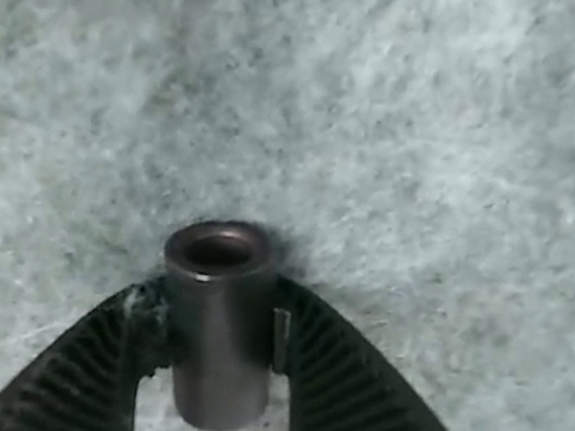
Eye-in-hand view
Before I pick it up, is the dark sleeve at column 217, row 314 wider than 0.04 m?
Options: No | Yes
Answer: No
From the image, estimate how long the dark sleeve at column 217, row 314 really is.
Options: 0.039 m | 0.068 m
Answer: 0.039 m
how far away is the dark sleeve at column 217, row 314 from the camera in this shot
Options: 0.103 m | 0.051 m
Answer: 0.103 m
